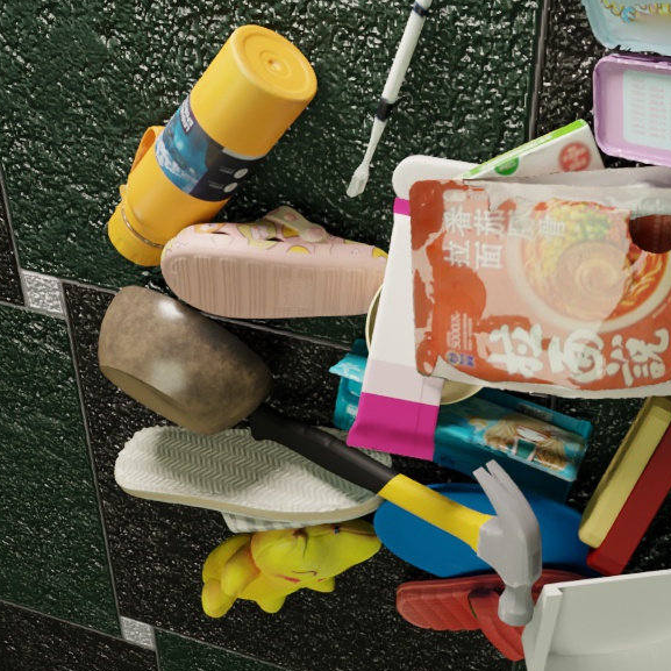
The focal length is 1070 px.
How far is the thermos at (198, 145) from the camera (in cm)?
87.5
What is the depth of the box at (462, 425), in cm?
92.9
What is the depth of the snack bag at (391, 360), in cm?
83.4
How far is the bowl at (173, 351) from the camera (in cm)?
96.2
